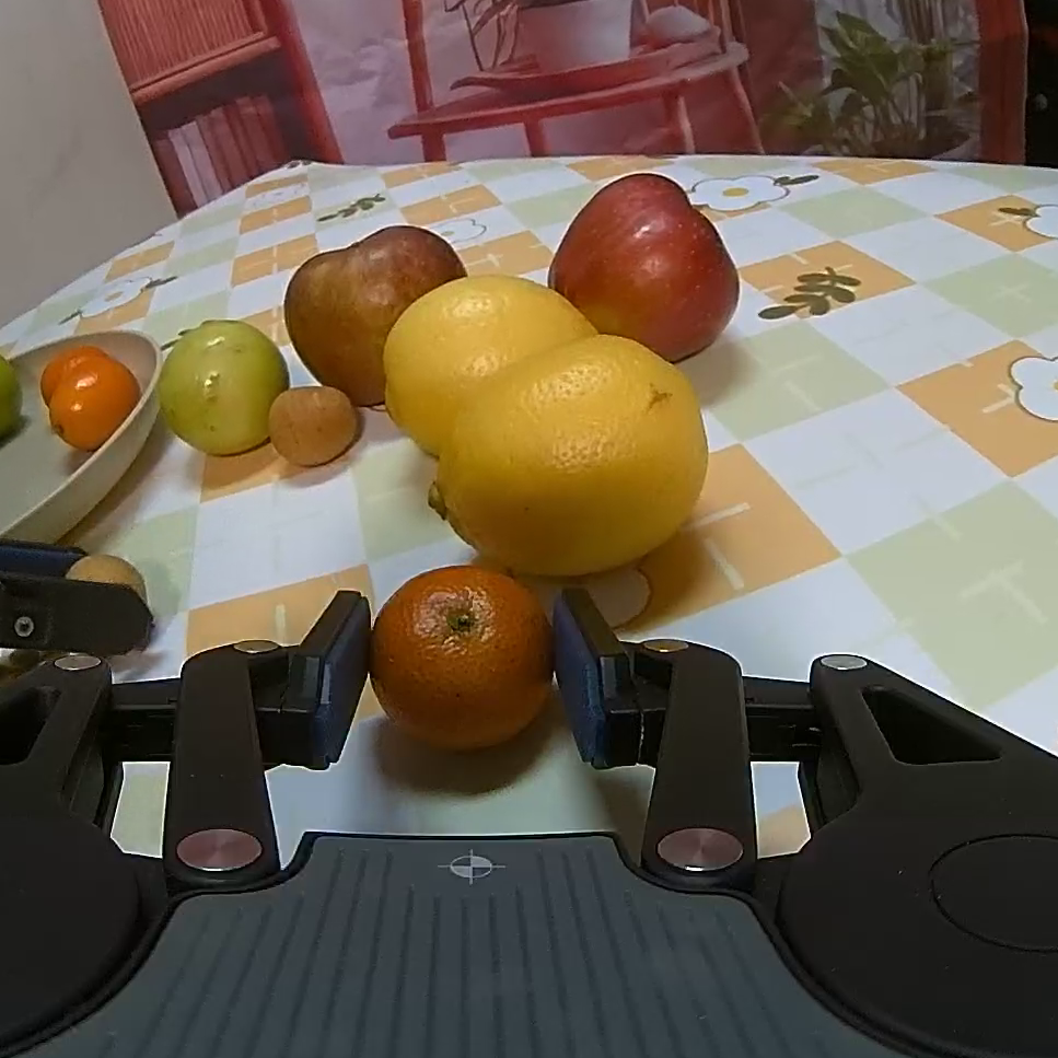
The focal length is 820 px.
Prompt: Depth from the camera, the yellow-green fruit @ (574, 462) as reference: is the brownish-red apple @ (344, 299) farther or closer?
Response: Farther.

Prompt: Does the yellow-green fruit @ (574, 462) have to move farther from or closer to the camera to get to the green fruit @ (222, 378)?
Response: Farther.

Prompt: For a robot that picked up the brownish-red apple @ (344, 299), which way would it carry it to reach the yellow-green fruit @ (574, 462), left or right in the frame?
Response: Right.

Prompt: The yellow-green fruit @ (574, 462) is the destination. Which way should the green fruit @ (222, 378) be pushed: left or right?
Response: Right.

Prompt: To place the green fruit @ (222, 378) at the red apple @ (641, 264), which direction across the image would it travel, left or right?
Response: Right.

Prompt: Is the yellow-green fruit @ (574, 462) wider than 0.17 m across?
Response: No.

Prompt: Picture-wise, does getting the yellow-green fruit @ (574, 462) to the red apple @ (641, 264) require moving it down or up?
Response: Up.

